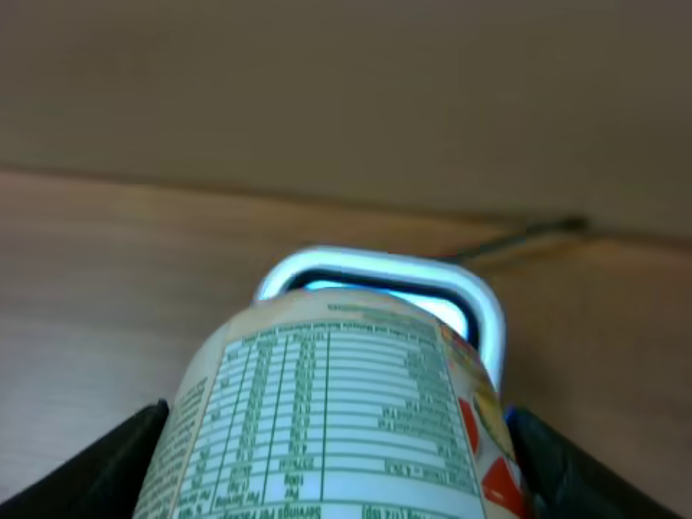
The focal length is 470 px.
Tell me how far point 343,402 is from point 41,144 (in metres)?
0.29

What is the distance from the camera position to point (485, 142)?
0.744 ft

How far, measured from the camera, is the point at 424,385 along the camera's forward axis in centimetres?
7.3

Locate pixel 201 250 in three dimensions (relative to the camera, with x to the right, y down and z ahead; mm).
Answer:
(-88, -6, 284)

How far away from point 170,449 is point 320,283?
0.11 meters

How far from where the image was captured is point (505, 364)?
25.1cm

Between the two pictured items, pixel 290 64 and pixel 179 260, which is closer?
pixel 290 64

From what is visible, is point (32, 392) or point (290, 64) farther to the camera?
point (32, 392)

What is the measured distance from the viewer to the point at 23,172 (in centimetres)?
30.8

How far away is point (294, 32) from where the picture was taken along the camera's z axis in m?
0.19

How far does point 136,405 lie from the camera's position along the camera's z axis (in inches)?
9.46

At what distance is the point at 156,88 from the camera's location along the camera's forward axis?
225 mm

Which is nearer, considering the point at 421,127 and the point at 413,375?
the point at 413,375

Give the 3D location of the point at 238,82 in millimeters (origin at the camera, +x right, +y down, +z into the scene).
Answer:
(-50, -82, 215)

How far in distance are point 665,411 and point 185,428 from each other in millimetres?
256

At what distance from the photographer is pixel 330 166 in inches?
10.27

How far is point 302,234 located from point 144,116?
0.357 ft
